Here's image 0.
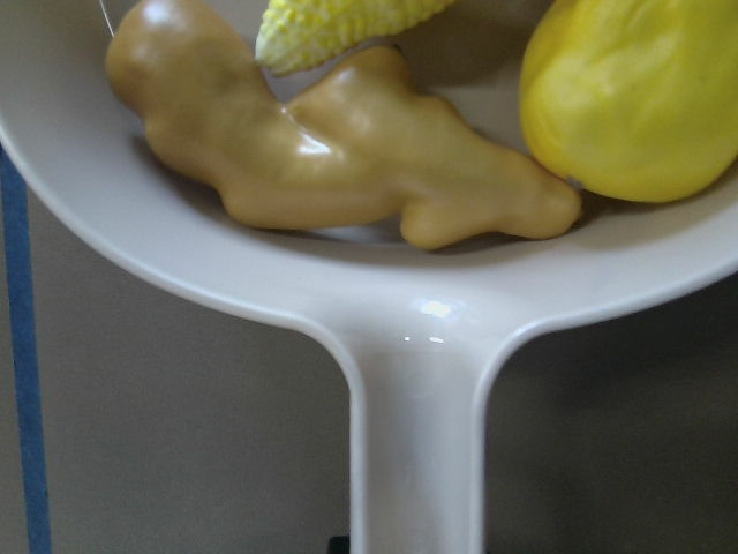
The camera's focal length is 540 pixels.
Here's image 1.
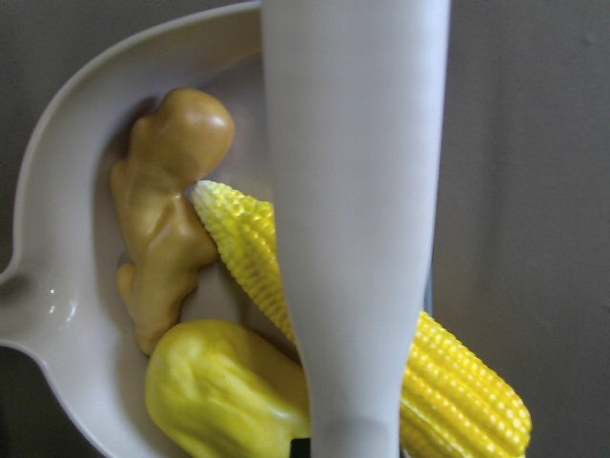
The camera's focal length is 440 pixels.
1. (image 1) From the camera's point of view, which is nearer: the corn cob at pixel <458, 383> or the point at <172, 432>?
The corn cob at pixel <458, 383>.
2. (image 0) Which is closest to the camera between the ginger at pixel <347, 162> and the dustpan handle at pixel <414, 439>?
The dustpan handle.
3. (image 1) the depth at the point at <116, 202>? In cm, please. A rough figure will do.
22 centimetres.
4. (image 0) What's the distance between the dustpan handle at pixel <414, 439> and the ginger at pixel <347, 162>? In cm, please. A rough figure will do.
7 centimetres.
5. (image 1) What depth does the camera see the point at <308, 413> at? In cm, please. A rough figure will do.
20 centimetres.
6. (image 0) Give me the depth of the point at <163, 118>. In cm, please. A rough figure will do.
14 centimetres.
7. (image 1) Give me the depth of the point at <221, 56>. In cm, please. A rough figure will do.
20 centimetres.
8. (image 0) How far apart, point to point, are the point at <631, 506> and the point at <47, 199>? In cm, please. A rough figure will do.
20 centimetres.
